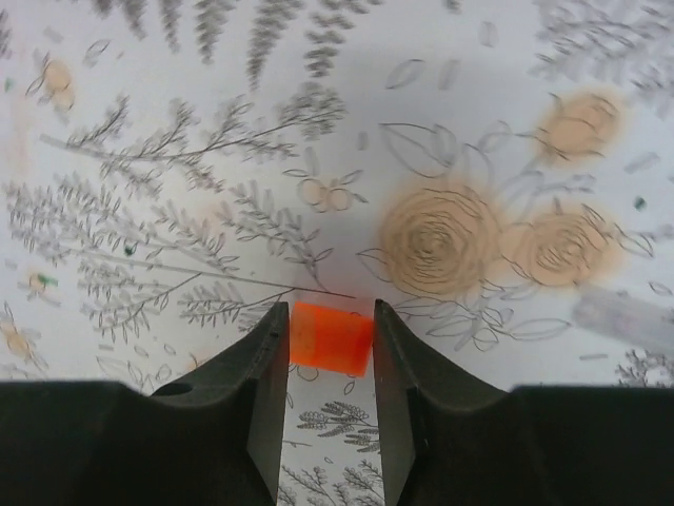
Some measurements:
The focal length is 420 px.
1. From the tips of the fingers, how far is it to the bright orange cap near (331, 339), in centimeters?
1.5 centimeters
